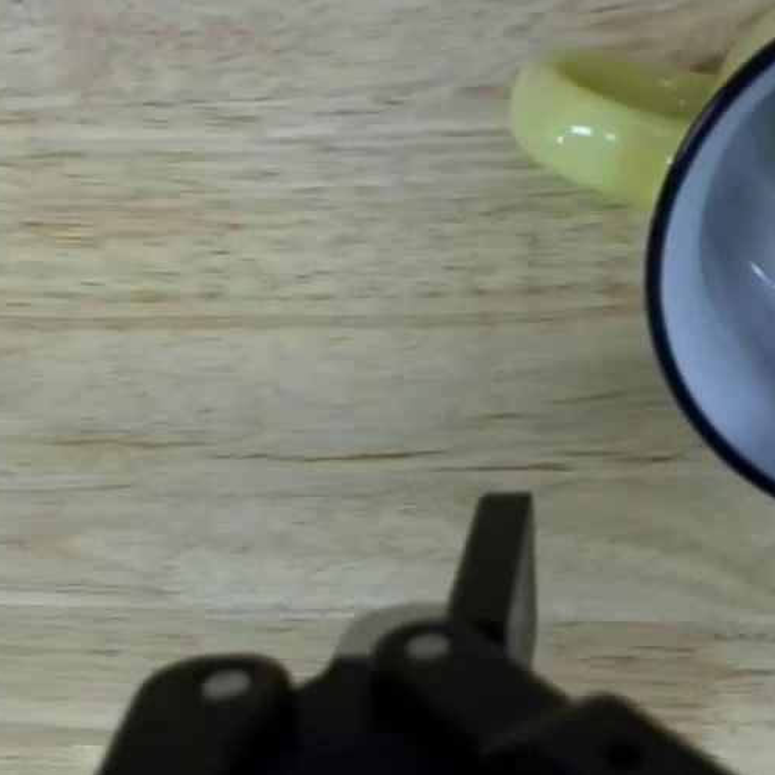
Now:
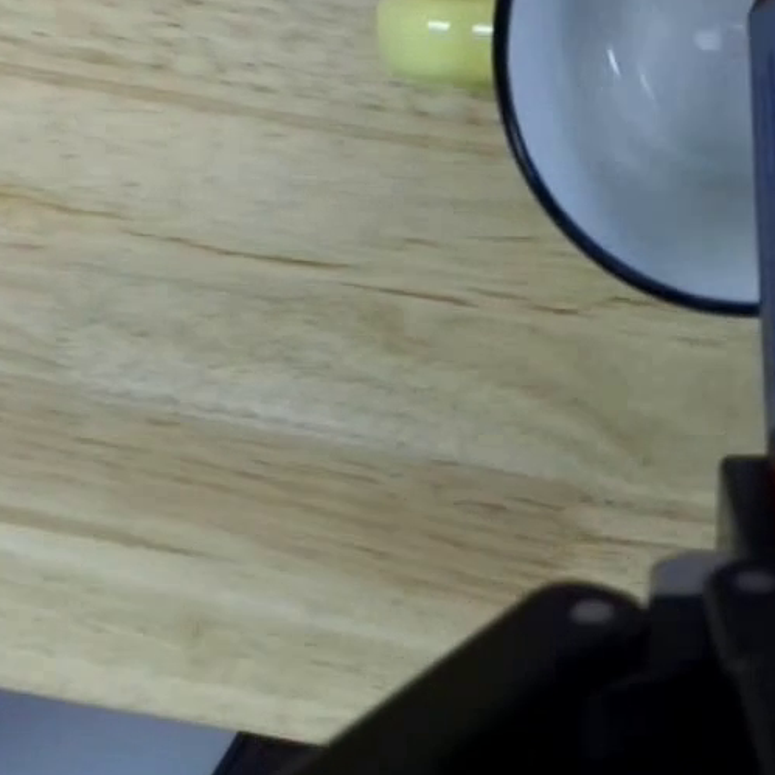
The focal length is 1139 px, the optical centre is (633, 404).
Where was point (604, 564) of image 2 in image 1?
[748, 697]
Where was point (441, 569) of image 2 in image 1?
hidden
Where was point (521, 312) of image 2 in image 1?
[617, 467]
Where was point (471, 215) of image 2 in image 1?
[550, 381]
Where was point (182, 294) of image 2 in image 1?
[275, 505]
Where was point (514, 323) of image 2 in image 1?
[613, 479]
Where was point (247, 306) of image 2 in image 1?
[341, 506]
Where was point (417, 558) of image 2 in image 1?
hidden
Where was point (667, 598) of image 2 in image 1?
on the gripper
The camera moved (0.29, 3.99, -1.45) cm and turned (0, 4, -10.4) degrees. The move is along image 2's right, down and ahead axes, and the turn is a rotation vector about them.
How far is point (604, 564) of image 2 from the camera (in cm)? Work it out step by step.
Match in image 1: (748, 697)
Lens distortion: small
Corrected for the turn = (748, 697) rotated by (0, -4, 10.4) degrees = (614, 705)
Disparity in y = 705 - 564 = 141 px
Pixels from centre = 705 - 404 = 301 px
Depth = (focal length * move down - pixels from centre * move ahead) / disparity = (1139 * 3.99 - 301 * (-1.45)) / 141 = (4544.61 - (-436.45)) / 141 = 4981.06 / 141 = 35.3 cm
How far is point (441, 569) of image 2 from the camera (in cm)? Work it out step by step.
Match in image 1: hidden, so can't triangulate
Depth by eye ≈ 36.2 cm
